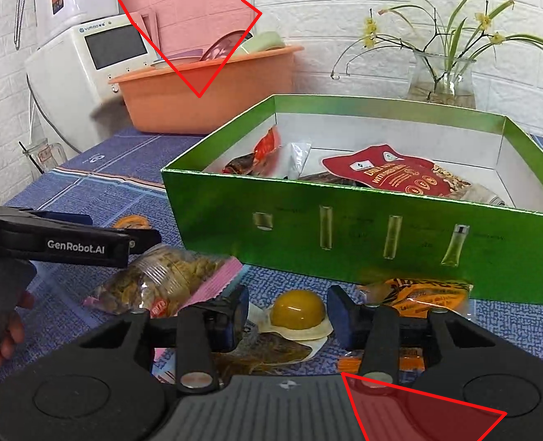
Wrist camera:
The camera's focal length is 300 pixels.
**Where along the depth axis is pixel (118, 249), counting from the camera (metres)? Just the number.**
0.16

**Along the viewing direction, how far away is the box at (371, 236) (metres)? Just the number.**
0.16

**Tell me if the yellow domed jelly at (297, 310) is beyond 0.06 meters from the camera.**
Yes

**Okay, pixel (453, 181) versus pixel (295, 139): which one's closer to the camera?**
pixel (453, 181)

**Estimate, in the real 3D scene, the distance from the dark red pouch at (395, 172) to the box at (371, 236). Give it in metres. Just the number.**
0.11

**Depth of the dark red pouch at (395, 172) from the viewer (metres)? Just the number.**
0.24

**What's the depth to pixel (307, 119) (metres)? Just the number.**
0.34

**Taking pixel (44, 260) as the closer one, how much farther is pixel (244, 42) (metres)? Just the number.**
0.28

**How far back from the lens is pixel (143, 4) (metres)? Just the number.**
0.63

